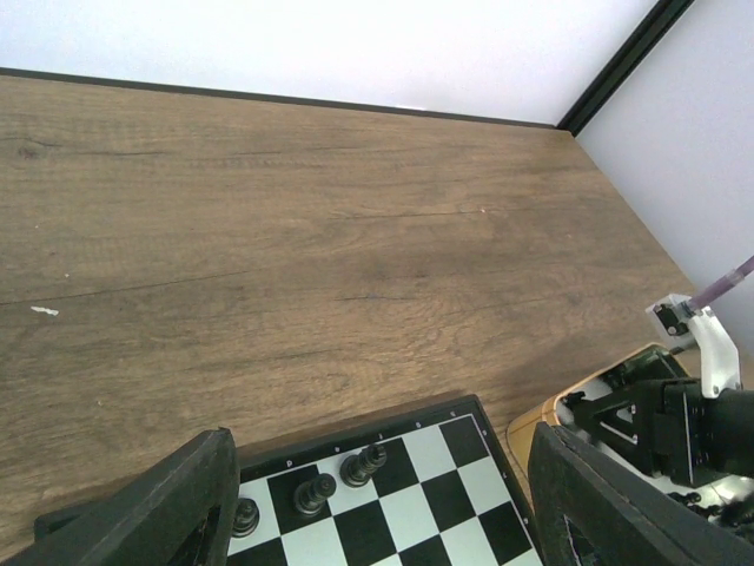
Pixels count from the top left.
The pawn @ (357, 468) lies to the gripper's left.
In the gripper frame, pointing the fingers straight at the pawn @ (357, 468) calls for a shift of 1.5 centimetres left and 14.2 centimetres down.
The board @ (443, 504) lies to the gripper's right.
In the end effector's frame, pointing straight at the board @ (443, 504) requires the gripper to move down.
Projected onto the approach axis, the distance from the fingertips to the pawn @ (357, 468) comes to 13.2 centimetres.
